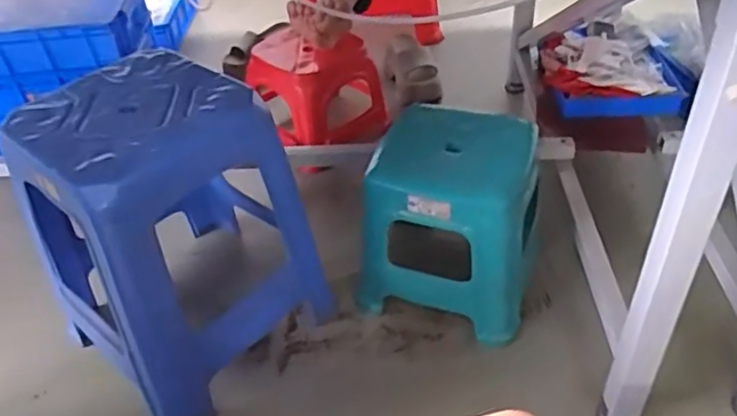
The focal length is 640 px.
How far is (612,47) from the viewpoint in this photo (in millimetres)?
1271

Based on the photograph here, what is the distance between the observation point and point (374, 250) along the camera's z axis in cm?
104.3

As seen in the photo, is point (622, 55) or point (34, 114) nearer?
point (34, 114)

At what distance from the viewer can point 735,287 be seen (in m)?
0.924

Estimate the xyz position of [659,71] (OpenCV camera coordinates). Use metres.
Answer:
(0.603, -0.282, 1.332)

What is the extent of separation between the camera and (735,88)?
0.567 m

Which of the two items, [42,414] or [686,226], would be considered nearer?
[686,226]

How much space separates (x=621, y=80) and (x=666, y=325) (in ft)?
2.004

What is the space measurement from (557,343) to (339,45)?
2.465 ft

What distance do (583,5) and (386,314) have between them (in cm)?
59.5

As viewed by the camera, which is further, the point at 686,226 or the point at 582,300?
the point at 582,300

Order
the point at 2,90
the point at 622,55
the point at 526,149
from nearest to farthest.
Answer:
the point at 526,149 < the point at 622,55 < the point at 2,90

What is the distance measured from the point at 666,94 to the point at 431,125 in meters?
0.497

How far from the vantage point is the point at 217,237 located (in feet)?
4.243

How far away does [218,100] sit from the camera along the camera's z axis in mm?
873

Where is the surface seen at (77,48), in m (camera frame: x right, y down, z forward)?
(-0.640, -0.349, 1.413)

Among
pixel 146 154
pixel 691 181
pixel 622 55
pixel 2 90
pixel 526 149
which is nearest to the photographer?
pixel 691 181

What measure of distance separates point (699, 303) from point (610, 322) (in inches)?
5.54

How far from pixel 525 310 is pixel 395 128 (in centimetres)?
37.7

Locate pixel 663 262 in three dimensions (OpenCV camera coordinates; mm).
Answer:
(332, 61, 725)

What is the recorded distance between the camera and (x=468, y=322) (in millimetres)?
1076

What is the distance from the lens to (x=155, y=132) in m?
0.825

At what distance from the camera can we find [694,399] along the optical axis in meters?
0.956
